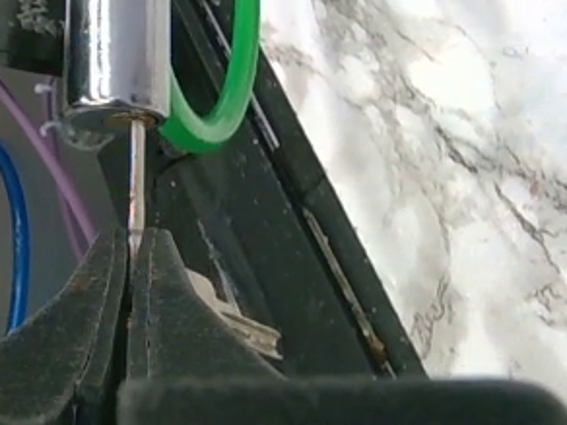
Behind pixel <534, 288>, at a greater camera distance, sits pixel <41, 107>, by 0.21 m.
A string stretched from pixel <387, 282> to pixel <282, 278> would measure 0.07 m.
The estimated distance from pixel <534, 288> to pixel <41, 107> is 0.38 m.
The distance between the camera and pixel <61, 239> comes out to 0.56 m.
The distance between the lens and pixel <558, 101> is 0.36 m.
Taking depth into account, pixel <558, 101> and pixel <61, 239> are 0.36 m apart.
The z-distance from the camera to pixel <282, 278> is 0.44 m.
The camera depth at pixel <387, 282> is 0.40 m.
